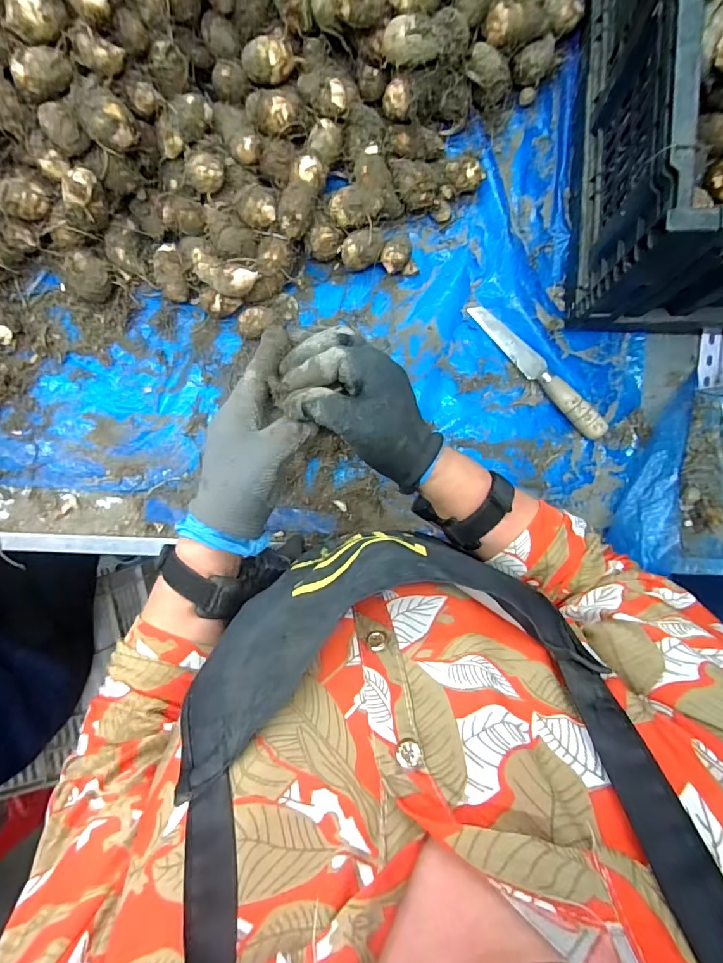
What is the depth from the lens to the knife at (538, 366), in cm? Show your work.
Edges: (471, 306), (603, 438)
Real size across the view: about 21.3 cm
Apparent size = sqrt((603 - 471)^2 + (438 - 306)^2) = 187 px
Focal length: about 440 px
Distance from the camera = focal length * real size / apparent size = 440 * 21.3 / 187 = 50.1 cm
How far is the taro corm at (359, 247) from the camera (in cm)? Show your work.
Edges: (340, 248), (383, 248)
Real size across the view: about 4.7 cm
Apparent size = 383 - 340 = 43 px
Distance from the camera = focal length * real size / apparent size = 440 * 4.7 / 43 = 48.1 cm
